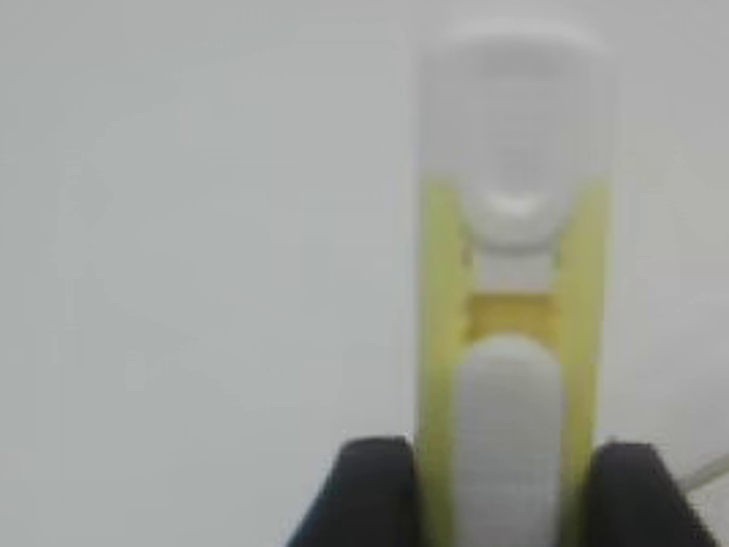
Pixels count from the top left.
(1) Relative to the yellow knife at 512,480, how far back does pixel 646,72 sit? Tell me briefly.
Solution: Behind the yellow knife at 512,480, at a greater camera distance, sits pixel 646,72, by 14.7 inches.
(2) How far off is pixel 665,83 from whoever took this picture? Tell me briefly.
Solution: The distance from the camera to pixel 665,83 is 18.5 inches.
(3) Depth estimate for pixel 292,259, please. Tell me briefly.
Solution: Looking through the camera, pixel 292,259 is about 15.9 inches away.
